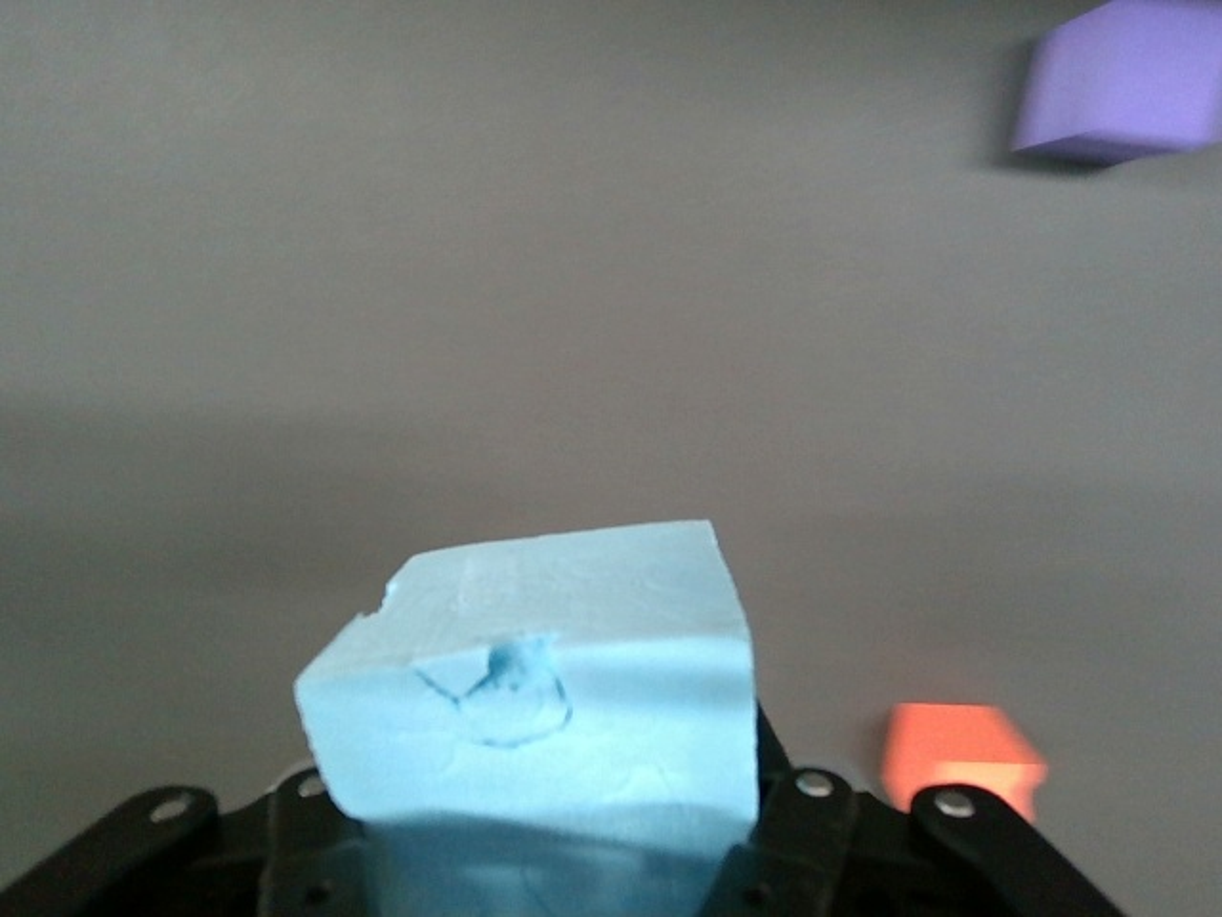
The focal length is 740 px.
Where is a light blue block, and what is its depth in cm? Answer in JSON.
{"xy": [531, 726], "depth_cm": 10.0}
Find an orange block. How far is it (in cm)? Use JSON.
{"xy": [940, 744], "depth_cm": 46.7}
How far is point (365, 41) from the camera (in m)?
0.39
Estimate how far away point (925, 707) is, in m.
0.50
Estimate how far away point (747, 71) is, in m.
0.40
